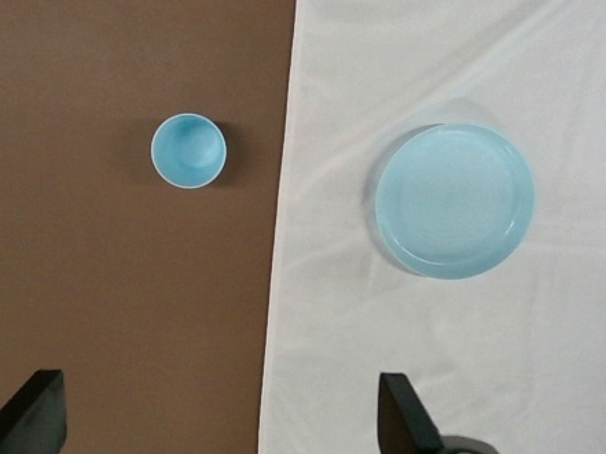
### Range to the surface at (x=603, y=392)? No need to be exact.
28 inches.

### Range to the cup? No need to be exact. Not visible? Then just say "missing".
24 inches.

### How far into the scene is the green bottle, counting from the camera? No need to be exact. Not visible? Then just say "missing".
missing

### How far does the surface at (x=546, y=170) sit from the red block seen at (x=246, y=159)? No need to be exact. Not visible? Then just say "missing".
missing

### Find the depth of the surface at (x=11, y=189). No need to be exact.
24 inches.

